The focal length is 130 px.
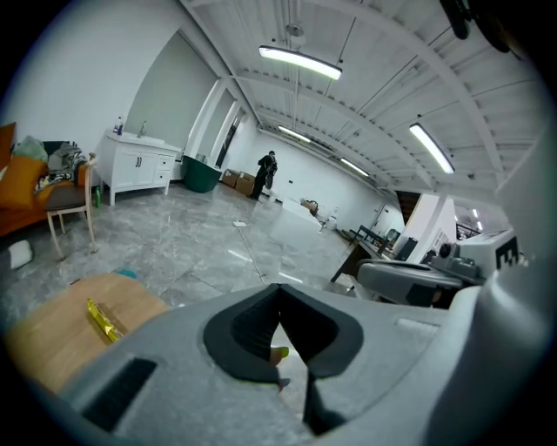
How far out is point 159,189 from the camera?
6.031 feet

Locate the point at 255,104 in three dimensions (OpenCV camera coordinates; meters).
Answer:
(-0.711, -3.609, 3.373)

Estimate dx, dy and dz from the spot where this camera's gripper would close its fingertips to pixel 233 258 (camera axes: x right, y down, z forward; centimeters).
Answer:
(-48.8, 38.8, 124.6)

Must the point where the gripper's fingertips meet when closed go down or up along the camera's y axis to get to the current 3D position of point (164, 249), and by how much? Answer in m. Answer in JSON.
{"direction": "down", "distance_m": 0.238}

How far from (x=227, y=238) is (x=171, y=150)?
157.2 cm

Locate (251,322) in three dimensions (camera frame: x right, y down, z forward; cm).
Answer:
(-1.7, 6.7, 7.0)

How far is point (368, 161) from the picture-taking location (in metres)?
3.696

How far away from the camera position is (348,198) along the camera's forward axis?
211.16 inches

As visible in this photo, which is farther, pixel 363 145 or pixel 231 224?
pixel 363 145

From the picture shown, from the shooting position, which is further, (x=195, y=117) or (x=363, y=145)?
(x=363, y=145)

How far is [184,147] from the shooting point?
2306mm

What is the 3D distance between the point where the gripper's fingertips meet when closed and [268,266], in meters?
1.498

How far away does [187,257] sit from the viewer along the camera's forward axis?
1.047 metres

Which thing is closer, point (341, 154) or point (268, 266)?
point (268, 266)

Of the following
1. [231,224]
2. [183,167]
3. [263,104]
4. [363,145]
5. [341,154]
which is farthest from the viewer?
[341,154]

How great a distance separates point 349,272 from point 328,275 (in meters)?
0.343

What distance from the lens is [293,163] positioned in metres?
5.237

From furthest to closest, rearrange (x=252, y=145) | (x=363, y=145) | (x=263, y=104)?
(x=252, y=145) > (x=263, y=104) > (x=363, y=145)

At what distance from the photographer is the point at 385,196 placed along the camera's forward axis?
5.049m

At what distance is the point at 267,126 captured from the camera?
16.101 ft

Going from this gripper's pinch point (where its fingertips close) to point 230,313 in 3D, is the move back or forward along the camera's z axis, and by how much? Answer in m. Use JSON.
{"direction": "back", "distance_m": 0.046}

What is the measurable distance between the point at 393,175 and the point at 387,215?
99.18 inches

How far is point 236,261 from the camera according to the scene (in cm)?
132.4

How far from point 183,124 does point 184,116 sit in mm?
160

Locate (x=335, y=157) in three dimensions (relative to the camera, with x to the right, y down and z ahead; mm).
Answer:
(2366, -2488, 4874)

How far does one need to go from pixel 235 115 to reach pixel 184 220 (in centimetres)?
344.1

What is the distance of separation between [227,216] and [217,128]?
2.633m
